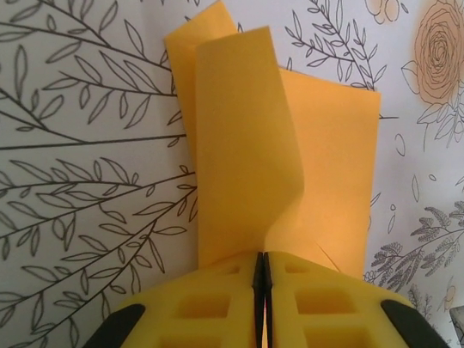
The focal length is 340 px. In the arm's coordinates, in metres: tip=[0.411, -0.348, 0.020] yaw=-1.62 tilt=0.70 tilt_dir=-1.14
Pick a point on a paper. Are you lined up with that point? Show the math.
Paper: at (283, 155)
Going straight down, the gripper lands at: (258, 262)
Offset right in the image ≈ -0.001 m
Offset up in the image ≈ 0.033 m
Image right, in the arm's axes = (cos(yaw), sin(yaw)) = (cos(-1.62), sin(-1.62)) = (-0.049, -0.999)
Image up, in the arm's axes = (-sin(yaw), cos(yaw)) = (0.999, -0.049)
Move = offset right × image right + offset up × image up = -0.001 × (-0.049, -0.999) + 0.033 × (0.999, -0.049) = (0.033, -0.001) m
Goal = tip + move = (0.411, -0.348) + (0.033, -0.001) = (0.444, -0.349) m
Distance to move = √(0.033² + (-0.001)²) = 0.033 m
Lined up (within 0.02 m)? 0.033 ≥ 0.02, so no
